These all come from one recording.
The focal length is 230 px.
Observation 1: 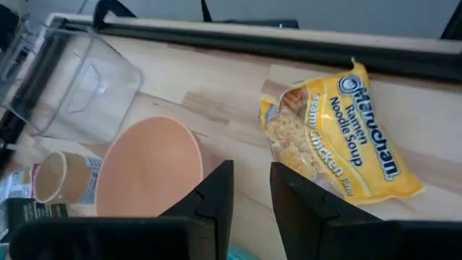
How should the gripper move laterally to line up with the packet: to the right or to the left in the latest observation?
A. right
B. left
A
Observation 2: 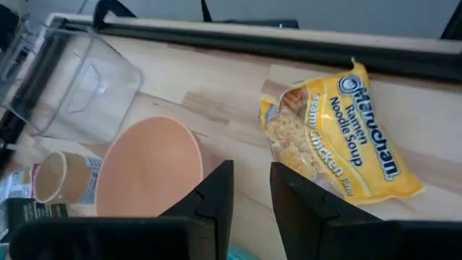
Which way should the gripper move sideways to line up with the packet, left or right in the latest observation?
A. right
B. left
A
